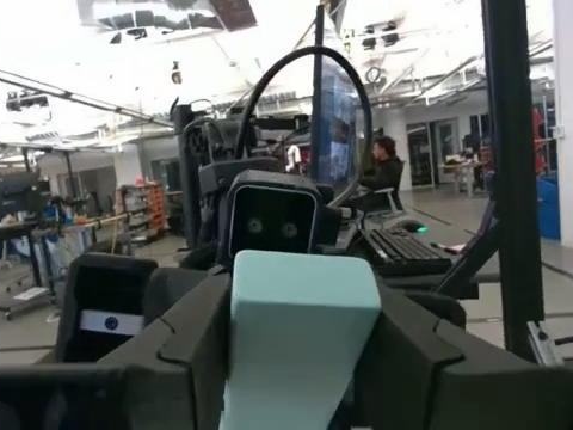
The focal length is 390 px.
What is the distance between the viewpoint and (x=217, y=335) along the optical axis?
0.252 ft

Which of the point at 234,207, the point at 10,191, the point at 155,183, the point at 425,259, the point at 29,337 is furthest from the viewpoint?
the point at 155,183

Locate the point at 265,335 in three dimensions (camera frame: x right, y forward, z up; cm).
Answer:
(-0.5, 8.3, -2.6)

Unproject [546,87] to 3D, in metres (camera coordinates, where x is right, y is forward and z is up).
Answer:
(2.625, 4.150, 1.292)

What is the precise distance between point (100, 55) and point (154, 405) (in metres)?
5.155

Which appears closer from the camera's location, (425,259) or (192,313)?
(192,313)

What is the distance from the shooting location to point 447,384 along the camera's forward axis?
0.193ft

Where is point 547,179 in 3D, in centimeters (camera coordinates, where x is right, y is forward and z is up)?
(273.5, 429.9, 37.0)

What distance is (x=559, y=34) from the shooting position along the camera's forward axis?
347.9 cm

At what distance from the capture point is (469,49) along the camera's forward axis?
16.666 ft

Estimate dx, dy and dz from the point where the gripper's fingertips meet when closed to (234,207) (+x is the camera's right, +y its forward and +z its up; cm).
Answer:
(-2.6, 7.8, 2.4)

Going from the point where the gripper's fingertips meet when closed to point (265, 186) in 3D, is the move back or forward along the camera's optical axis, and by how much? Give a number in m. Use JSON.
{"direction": "forward", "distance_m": 0.076}

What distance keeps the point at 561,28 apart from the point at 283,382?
4.394 metres

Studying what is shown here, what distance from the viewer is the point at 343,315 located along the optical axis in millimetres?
82

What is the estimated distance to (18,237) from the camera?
13.252ft

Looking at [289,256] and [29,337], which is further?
[29,337]

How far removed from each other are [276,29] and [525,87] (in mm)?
4510

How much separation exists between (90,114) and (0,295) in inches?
104.54

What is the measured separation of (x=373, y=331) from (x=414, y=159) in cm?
583.3

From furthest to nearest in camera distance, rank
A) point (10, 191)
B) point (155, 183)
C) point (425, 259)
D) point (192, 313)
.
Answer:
point (155, 183) > point (10, 191) > point (425, 259) > point (192, 313)

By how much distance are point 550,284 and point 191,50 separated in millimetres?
4542

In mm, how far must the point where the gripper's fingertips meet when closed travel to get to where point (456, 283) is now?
468

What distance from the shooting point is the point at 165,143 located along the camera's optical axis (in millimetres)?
5398

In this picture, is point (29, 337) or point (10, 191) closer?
point (29, 337)

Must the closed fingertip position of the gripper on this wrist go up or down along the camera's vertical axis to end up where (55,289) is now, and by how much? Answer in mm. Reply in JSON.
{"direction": "down", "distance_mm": 811}

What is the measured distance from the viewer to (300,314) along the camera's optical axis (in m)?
0.080

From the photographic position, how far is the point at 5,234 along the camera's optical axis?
12.978 ft
